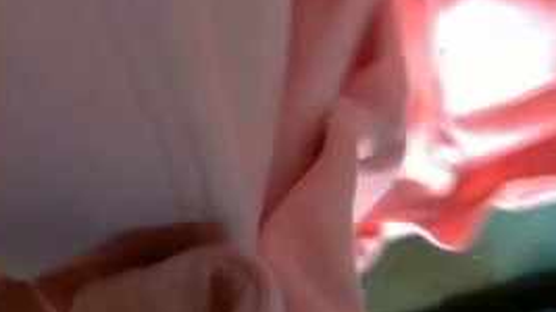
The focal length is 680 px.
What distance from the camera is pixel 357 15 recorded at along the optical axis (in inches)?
7.33

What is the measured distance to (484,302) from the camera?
1.746 ft

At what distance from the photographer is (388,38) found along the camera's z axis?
0.192 m

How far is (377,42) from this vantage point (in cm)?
19.2

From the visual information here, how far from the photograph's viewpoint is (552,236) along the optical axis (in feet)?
1.645

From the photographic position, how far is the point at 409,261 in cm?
40.2

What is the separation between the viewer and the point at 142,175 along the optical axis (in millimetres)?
94

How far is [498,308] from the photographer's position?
544mm
